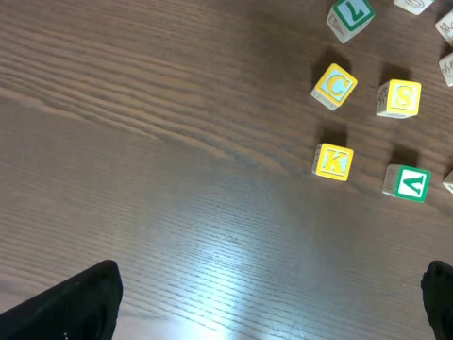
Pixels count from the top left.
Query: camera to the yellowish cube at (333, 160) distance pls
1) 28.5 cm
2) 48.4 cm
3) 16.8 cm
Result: 1
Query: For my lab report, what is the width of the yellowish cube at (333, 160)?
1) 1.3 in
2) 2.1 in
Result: 1
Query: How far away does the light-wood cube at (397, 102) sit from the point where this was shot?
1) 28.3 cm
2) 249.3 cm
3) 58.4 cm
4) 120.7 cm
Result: 1
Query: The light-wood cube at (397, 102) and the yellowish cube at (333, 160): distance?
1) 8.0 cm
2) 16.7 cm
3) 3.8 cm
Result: 1
